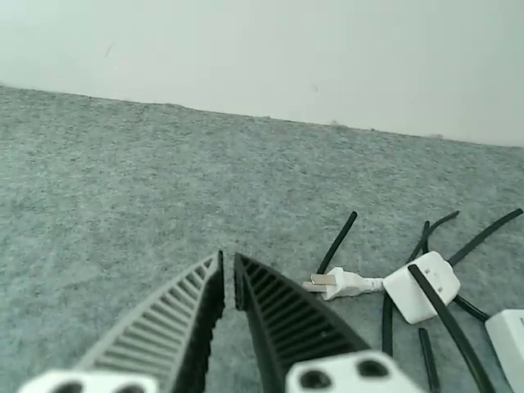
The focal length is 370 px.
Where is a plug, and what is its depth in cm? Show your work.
Position in the image: (339, 282)
Opposite edges: (340, 268), (344, 295)
Apparent span = sqrt((344 - 340)^2 + (295 - 268)^2) = 27 px
Real span: about 1.7 cm
Distance from the camera = focal length * real span / apparent span = 370 * 1.7 / 27 = 23.3 cm
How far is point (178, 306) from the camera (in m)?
0.096
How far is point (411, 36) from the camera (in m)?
0.385
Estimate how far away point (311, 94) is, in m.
0.422
